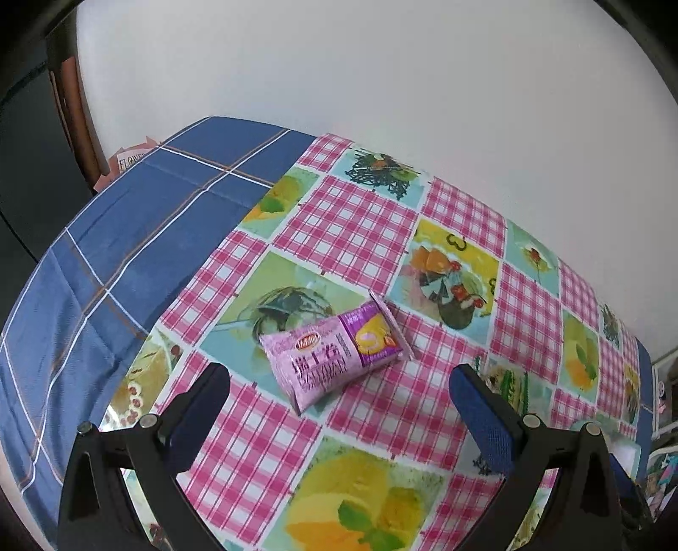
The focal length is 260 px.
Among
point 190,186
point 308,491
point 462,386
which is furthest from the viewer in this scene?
point 190,186

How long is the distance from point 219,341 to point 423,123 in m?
0.349

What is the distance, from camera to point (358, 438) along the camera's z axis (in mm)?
177

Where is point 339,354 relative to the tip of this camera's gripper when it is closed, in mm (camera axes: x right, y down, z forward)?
(1, 8, 45)

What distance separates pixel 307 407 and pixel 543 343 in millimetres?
276

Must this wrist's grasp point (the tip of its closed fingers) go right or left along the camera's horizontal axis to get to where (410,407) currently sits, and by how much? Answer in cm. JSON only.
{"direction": "right", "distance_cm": 6.0}

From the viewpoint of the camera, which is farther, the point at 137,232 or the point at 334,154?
the point at 334,154

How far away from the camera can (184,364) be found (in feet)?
0.600

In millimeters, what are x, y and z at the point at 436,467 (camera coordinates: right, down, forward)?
(82, 146, 169)

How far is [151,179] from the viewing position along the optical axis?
288mm

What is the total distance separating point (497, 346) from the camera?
0.752 ft

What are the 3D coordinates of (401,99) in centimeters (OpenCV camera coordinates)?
(8.4, -25.4, 26.9)

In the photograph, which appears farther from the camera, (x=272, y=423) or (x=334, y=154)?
(x=334, y=154)

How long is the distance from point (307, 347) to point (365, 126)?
1.043ft

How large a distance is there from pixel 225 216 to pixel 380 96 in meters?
0.258

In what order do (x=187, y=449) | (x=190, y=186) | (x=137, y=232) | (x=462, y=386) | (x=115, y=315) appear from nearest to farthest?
(x=187, y=449), (x=462, y=386), (x=115, y=315), (x=137, y=232), (x=190, y=186)

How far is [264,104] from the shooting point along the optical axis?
1.163 ft

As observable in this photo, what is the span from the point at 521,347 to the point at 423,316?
5.03 inches

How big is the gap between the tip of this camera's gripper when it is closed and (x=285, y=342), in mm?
60

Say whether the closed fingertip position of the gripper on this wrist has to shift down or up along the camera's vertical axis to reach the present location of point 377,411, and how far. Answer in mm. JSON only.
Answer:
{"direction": "down", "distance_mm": 60}

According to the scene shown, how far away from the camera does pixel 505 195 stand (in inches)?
11.59

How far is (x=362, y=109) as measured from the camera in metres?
0.303

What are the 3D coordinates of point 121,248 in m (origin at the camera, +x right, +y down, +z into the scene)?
(-0.254, -0.050, 0.225)

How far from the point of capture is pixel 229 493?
13.8 cm

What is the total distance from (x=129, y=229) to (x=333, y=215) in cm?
25.7

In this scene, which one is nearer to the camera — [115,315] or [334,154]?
[115,315]

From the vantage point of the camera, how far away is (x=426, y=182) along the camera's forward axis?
0.310 metres
